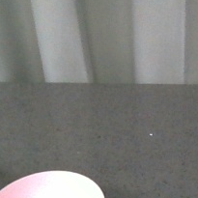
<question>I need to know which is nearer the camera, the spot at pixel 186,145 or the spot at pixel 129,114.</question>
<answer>the spot at pixel 186,145</answer>
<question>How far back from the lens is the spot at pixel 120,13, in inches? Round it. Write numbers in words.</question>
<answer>twenty-seven inches</answer>
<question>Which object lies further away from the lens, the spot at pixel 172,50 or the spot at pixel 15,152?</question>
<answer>the spot at pixel 172,50</answer>
